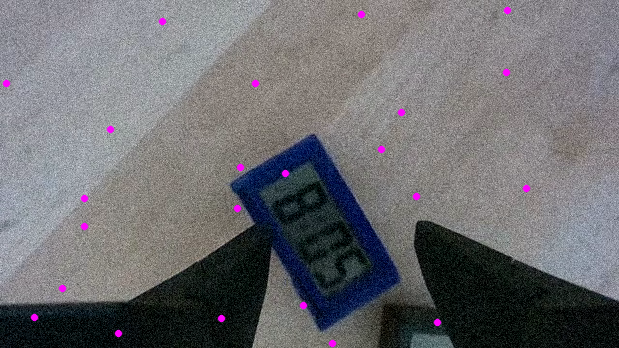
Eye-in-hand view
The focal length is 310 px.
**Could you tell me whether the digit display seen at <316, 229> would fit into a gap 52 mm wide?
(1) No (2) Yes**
2

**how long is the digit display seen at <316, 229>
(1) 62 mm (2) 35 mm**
1

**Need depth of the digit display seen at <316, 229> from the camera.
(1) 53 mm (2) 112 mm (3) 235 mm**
2

